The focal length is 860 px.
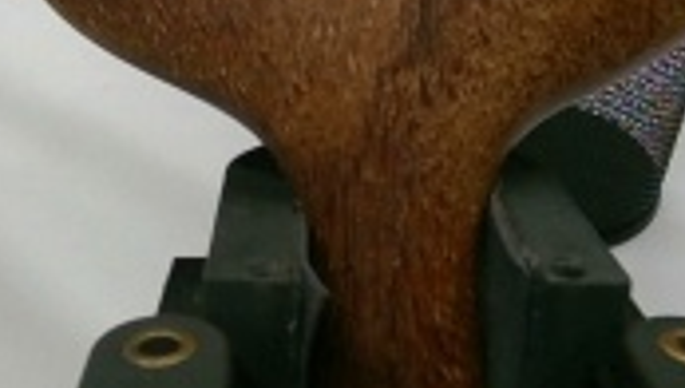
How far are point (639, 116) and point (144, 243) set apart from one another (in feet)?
0.547

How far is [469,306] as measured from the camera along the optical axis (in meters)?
0.074

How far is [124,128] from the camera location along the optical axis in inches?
13.50

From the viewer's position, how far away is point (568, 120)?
27.1 cm

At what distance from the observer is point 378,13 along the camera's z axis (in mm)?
69

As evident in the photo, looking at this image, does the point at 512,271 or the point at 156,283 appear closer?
the point at 512,271

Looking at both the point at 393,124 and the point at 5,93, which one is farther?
the point at 5,93

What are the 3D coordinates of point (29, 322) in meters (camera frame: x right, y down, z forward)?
(-0.098, 0.040, 0.266)

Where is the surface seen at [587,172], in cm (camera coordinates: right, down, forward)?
(7.9, -0.7, 28.2)

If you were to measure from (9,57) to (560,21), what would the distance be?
357 millimetres

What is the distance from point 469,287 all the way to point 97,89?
318 mm

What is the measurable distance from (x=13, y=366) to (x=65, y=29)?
0.652 feet

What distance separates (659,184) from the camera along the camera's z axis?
0.303 meters

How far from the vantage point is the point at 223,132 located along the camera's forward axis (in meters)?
0.344

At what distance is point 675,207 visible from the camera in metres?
0.320

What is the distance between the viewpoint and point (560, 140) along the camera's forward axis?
27.7 centimetres

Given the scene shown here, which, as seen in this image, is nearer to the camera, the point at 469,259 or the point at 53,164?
the point at 469,259

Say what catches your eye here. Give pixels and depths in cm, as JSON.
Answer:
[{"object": "handle", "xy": [401, 283], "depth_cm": 7.2}]
